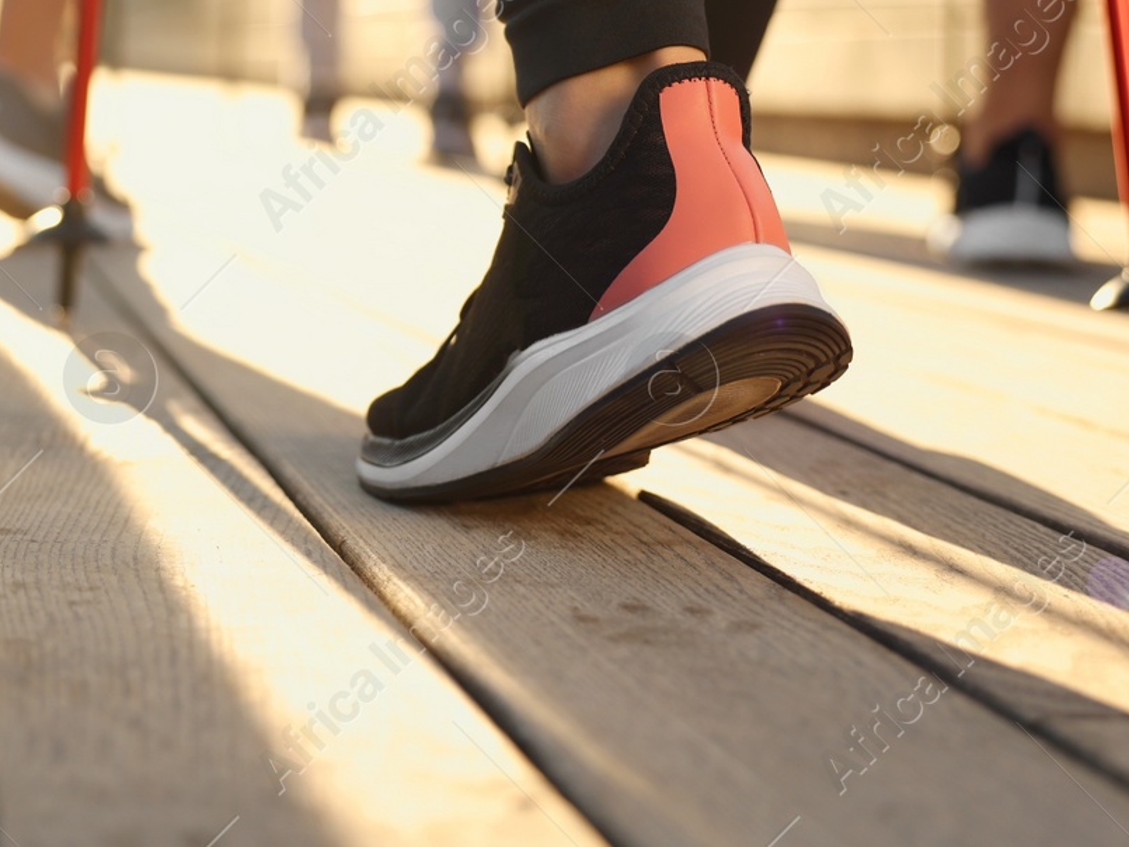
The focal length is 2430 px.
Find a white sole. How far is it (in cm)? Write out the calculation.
Location: (622, 387)
Edges: (365, 487), (823, 297)
Size in the image = √((823 − 365)² + (487 − 297)²) = 496 px
True size ≈ 22.4 cm
Depth = focal length × true size / size in the image = 2430 × 22.4 / 496 = 109.7 cm
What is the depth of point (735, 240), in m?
1.109
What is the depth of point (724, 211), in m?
1.109
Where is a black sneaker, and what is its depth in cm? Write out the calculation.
Location: (616, 314)
Edges: (383, 498), (765, 184)
Size in the image = √((765 − 383)² + (498 − 184)²) = 494 px
True size ≈ 22.6 cm
Depth = focal length × true size / size in the image = 2430 × 22.6 / 494 = 111.2 cm
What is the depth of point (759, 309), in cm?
107.8
